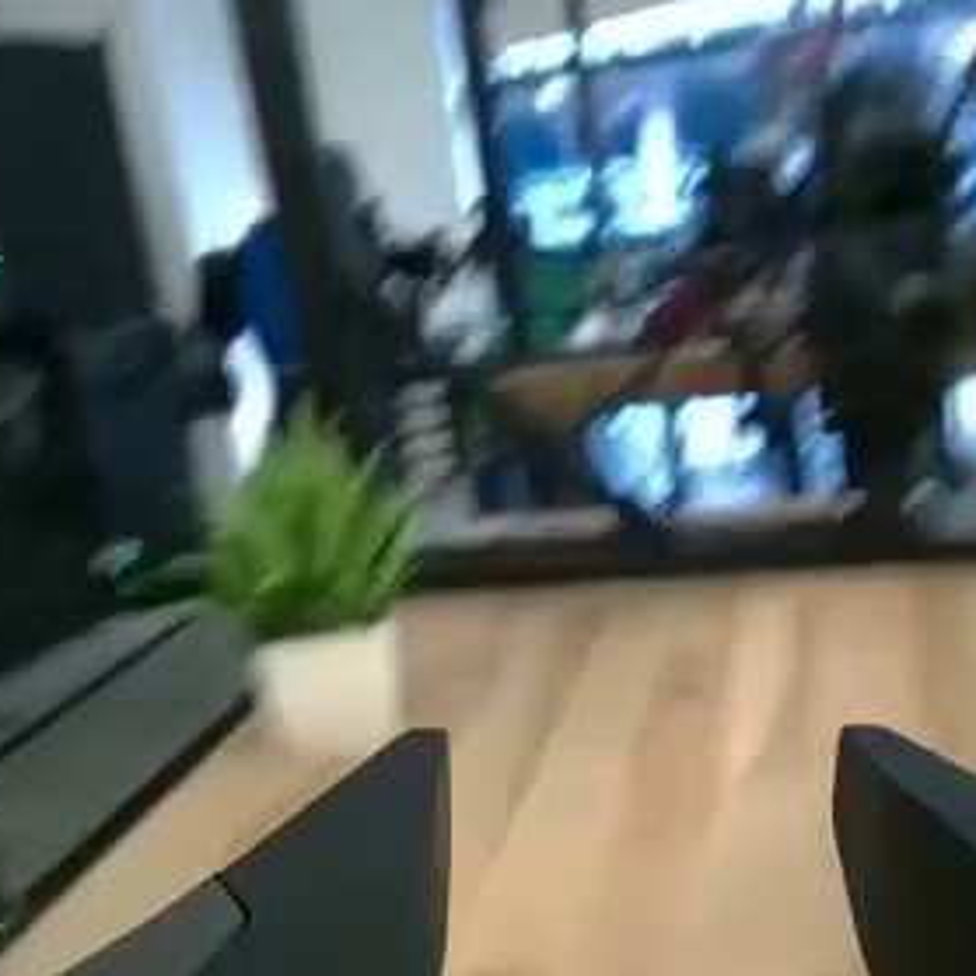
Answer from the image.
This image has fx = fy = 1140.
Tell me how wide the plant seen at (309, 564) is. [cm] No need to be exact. About 9 cm.
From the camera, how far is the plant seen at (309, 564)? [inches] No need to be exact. About 22 in.
